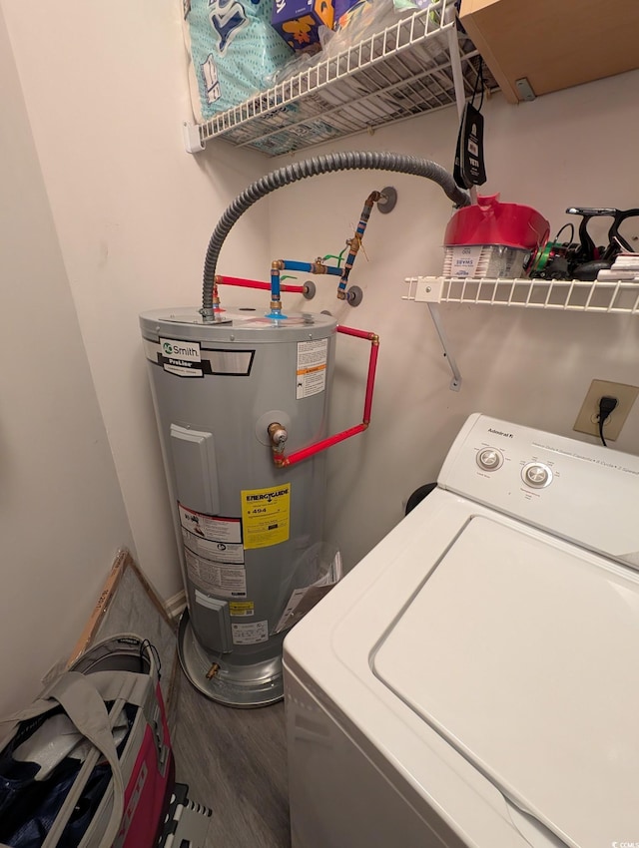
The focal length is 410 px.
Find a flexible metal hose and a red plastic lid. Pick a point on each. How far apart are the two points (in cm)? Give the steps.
Flexible metal hose: at (314, 171), depth ≈ 100.0 cm
Red plastic lid: at (497, 224), depth ≈ 91.9 cm
Offset across the image ≈ 44.8 cm
Depth offset = 100.0 − 91.9 = 8.1 cm
Straight-line distance = √(offset across the image² + depth offset²) = √(44.8² + 8.1²) = 45.5 cm
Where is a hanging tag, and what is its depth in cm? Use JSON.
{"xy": [472, 148], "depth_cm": 100.2}
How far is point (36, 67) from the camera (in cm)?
108.9
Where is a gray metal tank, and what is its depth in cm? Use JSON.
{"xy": [239, 482], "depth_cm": 122.3}
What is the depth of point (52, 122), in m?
1.14
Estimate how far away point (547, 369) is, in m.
1.21
